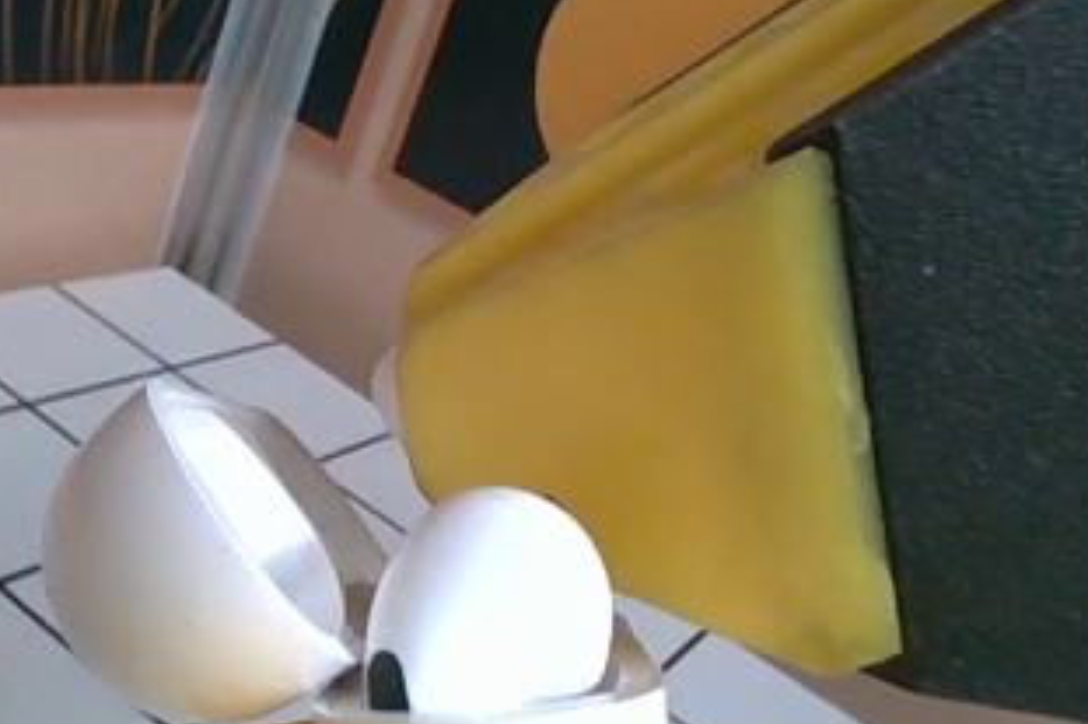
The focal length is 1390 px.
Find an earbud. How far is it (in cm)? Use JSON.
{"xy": [491, 606], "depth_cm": 8.1}
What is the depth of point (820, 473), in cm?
8.4
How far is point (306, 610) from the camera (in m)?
0.079
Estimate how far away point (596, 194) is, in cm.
12.4
